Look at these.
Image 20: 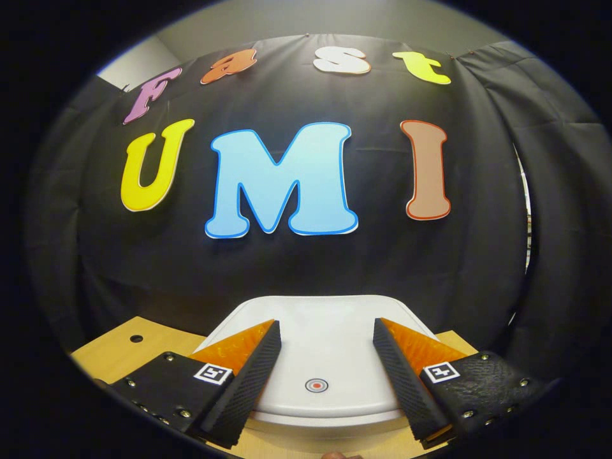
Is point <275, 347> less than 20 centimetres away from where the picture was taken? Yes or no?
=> yes
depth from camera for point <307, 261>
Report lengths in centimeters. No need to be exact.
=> 44 centimetres
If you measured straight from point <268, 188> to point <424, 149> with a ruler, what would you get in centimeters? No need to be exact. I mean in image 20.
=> 40 centimetres
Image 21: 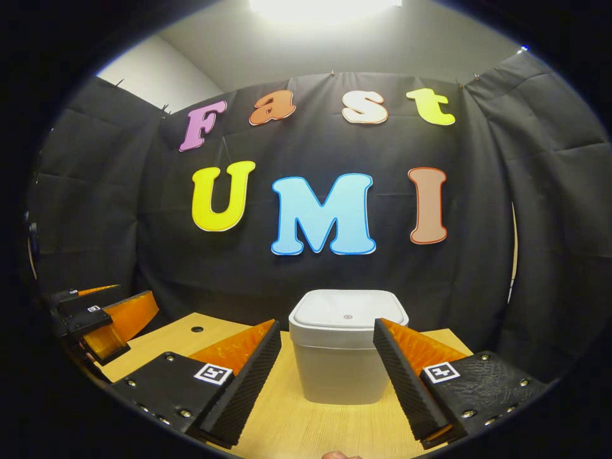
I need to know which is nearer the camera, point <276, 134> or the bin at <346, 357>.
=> the bin at <346, 357>
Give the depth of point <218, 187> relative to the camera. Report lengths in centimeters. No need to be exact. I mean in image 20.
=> 43 centimetres
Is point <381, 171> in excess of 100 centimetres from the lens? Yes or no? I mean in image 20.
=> no
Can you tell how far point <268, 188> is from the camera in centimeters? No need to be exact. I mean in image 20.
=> 42 centimetres
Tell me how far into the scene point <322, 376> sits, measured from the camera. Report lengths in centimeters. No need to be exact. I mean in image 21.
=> 26 centimetres
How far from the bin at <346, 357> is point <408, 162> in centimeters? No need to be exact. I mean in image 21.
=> 67 centimetres
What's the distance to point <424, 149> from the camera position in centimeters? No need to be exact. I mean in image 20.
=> 41 centimetres
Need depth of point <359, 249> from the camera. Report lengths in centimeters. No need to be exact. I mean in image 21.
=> 61 centimetres
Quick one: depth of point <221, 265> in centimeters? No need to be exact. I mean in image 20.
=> 45 centimetres
